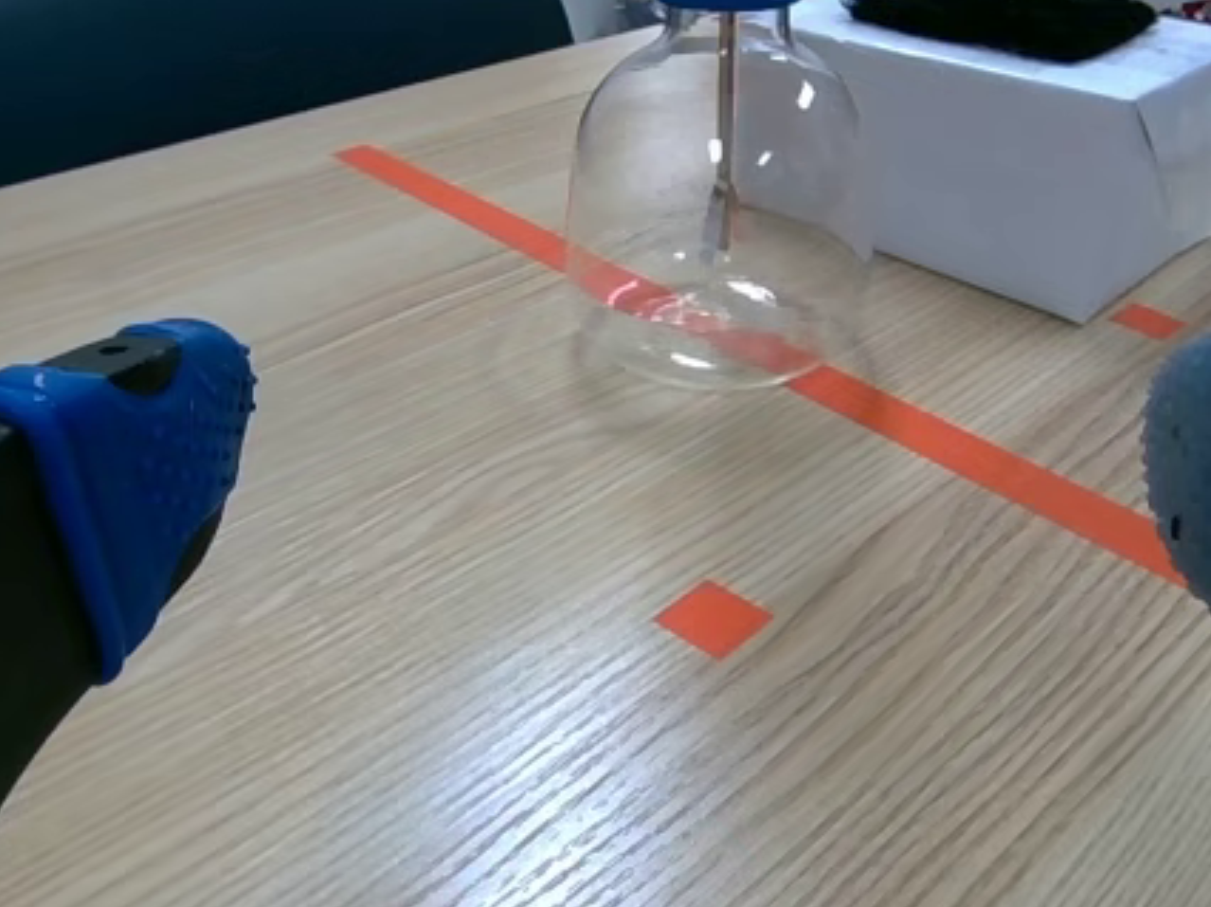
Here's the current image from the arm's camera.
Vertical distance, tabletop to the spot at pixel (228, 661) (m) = 0.000
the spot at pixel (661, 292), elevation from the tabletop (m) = 0.033
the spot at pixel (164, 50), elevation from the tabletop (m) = 0.029
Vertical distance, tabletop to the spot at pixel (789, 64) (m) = 0.094
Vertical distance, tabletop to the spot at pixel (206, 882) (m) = 0.000
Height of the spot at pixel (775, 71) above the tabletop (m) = 0.093
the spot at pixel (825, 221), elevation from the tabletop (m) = 0.053
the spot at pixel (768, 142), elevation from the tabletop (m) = 0.077
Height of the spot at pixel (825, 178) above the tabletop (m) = 0.065
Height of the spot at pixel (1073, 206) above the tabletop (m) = 0.041
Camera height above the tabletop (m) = 0.180
